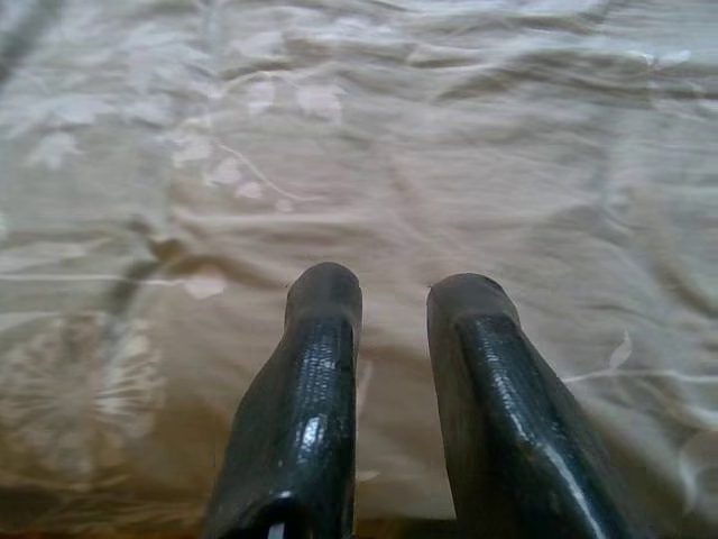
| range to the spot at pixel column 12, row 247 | 24.4cm |
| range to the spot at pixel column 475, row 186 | 27.3cm |
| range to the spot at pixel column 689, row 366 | 23.0cm |
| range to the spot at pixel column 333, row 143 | 28.6cm |
